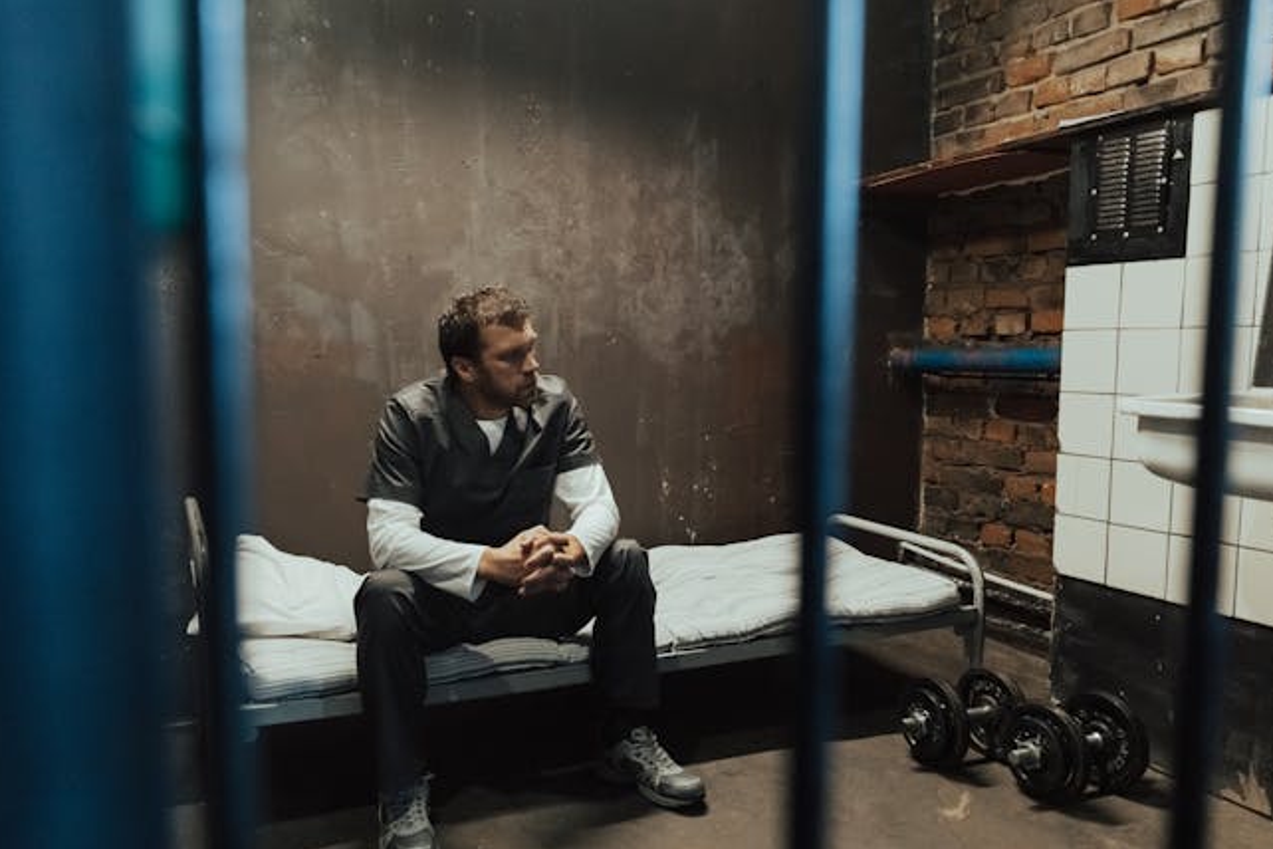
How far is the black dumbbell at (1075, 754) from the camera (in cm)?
200.4
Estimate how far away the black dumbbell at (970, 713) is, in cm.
217.2
